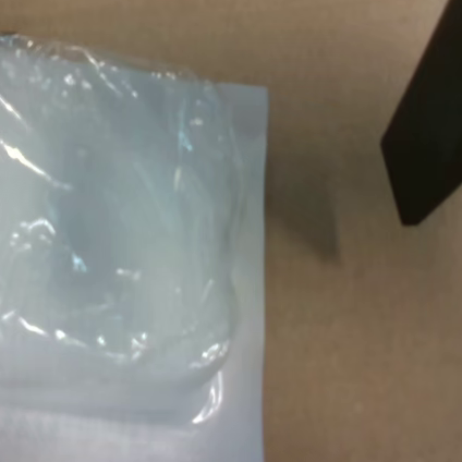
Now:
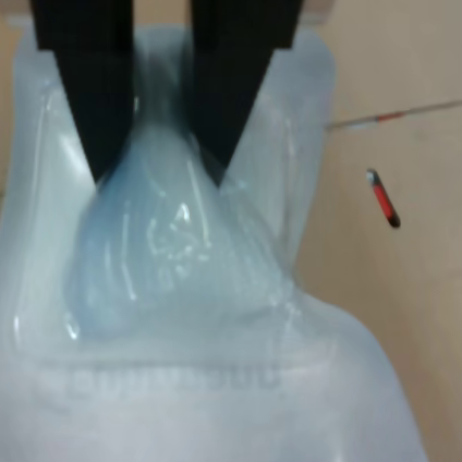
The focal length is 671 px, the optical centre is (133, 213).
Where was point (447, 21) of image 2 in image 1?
out of view
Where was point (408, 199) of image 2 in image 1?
out of view
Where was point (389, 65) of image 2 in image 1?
out of view
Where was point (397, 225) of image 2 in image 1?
out of view
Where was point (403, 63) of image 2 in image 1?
out of view
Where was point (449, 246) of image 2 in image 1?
out of view
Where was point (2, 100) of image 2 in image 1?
out of view
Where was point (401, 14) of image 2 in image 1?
out of view
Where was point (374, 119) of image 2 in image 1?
out of view
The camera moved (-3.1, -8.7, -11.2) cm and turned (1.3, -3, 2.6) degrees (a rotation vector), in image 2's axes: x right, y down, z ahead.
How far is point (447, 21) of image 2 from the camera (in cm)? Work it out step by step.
In image 1: out of view, so can't triangulate
Estimated depth ~ 34.3 cm
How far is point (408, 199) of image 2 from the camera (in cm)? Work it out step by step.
In image 1: out of view, so can't triangulate
Estimated depth ~ 29.5 cm
